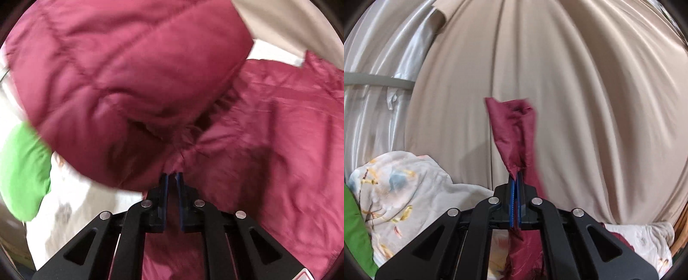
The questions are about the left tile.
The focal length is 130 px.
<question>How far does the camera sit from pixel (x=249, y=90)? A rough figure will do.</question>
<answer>Approximately 5in.</answer>
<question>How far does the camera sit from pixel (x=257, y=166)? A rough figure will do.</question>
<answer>Approximately 4in.</answer>
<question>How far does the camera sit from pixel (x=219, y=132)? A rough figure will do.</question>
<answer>Approximately 4in.</answer>
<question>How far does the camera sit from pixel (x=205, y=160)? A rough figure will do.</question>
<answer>Approximately 4in.</answer>
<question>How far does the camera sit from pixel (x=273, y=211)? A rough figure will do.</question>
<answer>Approximately 3in.</answer>
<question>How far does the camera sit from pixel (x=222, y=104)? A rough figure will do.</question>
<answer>Approximately 5in.</answer>
